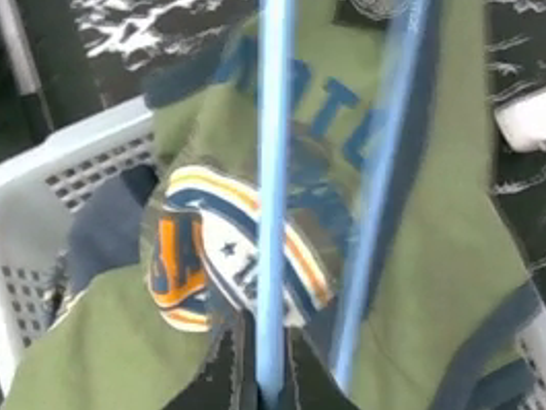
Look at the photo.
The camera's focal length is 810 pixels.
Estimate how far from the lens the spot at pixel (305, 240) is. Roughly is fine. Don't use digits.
Thirty-two centimetres
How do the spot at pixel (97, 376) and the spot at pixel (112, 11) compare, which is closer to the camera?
The spot at pixel (97, 376)
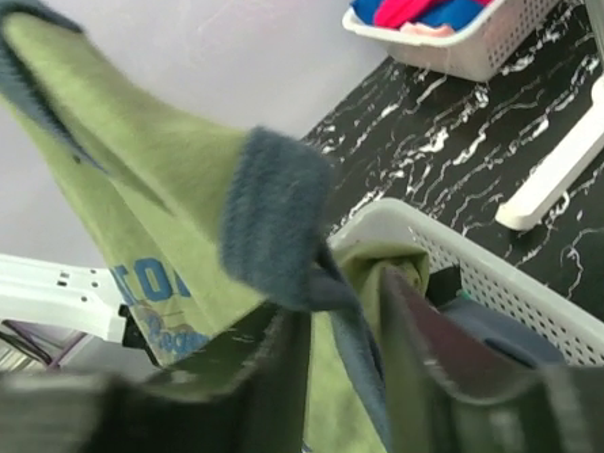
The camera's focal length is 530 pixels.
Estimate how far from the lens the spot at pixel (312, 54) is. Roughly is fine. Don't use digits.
Eighty-six centimetres
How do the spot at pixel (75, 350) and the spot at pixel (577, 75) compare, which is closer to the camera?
The spot at pixel (577, 75)
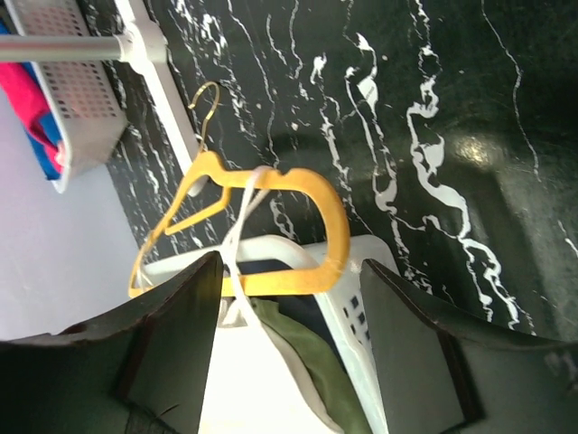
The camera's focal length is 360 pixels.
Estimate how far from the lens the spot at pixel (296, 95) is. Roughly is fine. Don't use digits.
Twenty-nine centimetres
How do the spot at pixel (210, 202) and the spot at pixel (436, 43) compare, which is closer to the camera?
The spot at pixel (436, 43)
